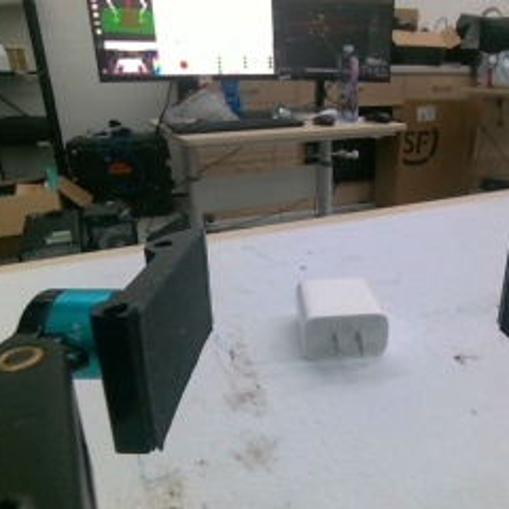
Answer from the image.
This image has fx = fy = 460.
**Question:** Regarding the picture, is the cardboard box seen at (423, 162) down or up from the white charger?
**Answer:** Up.

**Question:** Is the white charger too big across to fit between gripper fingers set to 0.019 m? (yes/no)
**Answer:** Yes.

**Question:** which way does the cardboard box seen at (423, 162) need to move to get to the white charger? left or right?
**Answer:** Left.

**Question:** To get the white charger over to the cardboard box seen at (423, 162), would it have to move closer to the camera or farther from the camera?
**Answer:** Farther.

